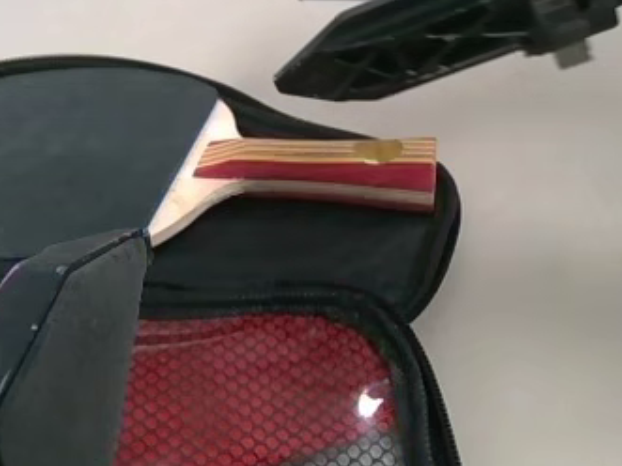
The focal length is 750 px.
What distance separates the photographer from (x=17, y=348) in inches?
2.65

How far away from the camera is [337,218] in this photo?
298 millimetres

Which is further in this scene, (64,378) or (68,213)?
(68,213)

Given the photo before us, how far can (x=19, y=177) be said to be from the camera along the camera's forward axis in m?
0.317

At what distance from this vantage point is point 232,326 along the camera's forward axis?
0.245 meters

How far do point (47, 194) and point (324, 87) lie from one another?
0.141 meters

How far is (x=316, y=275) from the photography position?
27.2 centimetres

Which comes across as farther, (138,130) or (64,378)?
(138,130)

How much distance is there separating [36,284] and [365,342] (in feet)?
0.559

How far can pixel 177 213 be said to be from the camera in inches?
11.49

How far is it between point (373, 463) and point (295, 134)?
0.576 feet

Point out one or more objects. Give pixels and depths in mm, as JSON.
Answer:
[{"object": "open case", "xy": [354, 282], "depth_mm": 267}]

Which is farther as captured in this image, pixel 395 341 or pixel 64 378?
pixel 395 341

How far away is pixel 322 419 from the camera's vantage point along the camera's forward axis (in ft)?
0.731

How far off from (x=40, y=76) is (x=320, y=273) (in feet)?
0.676

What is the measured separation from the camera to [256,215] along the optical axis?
0.302m

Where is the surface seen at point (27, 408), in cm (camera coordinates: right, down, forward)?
(-2.5, 1.5, 6.6)

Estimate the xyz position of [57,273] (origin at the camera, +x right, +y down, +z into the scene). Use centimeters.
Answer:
(-2.6, 0.4, 7.8)
